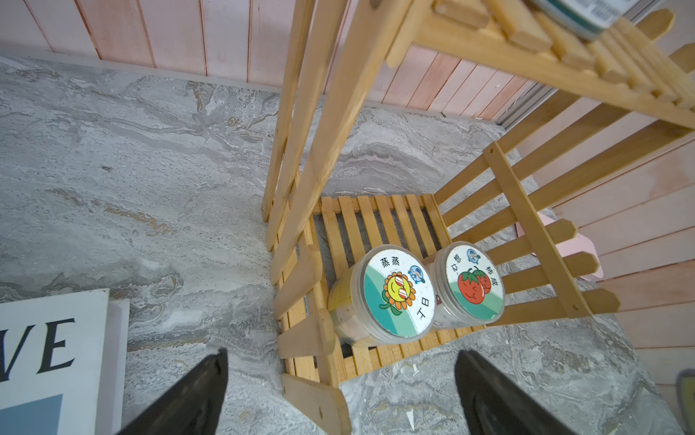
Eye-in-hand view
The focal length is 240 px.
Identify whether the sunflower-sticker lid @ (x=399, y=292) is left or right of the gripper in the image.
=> right
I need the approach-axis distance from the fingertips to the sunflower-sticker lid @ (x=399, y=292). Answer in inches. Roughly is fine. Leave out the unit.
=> 4
